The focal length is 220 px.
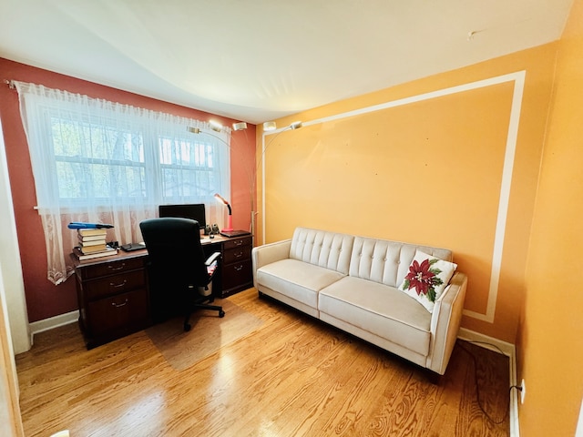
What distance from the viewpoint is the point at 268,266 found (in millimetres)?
2756

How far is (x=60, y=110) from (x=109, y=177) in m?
0.66

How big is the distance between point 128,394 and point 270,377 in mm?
948

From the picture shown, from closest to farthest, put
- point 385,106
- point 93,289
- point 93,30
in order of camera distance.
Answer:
point 93,30
point 93,289
point 385,106

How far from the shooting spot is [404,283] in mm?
2016

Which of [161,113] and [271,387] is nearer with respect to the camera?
[271,387]

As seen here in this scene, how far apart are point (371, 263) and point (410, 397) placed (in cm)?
112

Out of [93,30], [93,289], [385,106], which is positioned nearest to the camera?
[93,30]

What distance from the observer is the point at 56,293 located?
86.4 inches

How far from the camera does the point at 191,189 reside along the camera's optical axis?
2.99 metres

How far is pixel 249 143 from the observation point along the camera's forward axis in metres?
3.70

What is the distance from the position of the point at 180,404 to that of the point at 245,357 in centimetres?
53

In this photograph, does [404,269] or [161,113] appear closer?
[404,269]

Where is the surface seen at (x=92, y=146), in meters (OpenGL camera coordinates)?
(-1.96, 0.71, -2.22)

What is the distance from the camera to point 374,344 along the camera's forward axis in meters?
1.84

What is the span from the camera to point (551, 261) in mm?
1107

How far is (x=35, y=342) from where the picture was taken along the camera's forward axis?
6.49 feet

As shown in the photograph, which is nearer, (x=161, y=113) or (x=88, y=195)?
(x=88, y=195)

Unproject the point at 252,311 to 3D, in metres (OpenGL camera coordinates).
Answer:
(-0.44, -1.06, -2.54)

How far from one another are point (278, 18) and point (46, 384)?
2.90 meters

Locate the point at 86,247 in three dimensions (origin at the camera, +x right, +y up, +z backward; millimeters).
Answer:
(-1830, -256, -2004)

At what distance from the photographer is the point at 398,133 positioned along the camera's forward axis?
2324mm

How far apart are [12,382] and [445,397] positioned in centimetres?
227
